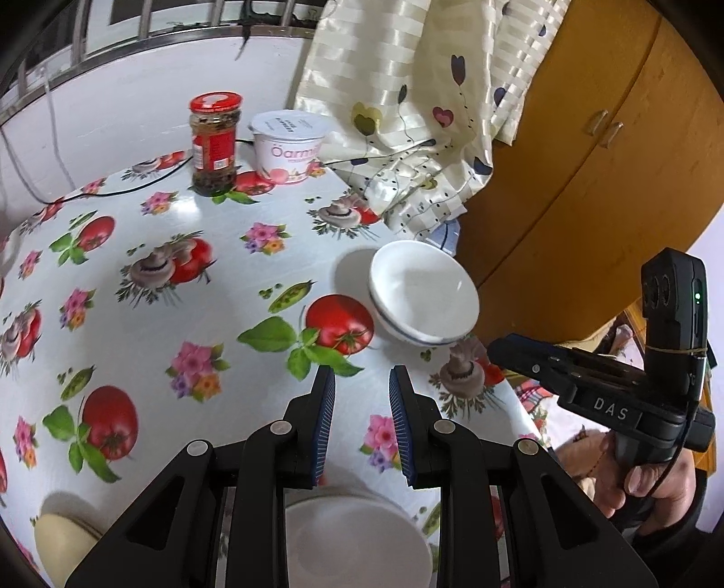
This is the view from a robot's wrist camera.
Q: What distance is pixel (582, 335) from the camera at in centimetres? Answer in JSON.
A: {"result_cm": 70.6}
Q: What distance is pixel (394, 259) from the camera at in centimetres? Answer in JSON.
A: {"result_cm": 26.6}
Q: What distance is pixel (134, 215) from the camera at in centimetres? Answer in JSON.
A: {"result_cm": 26.7}
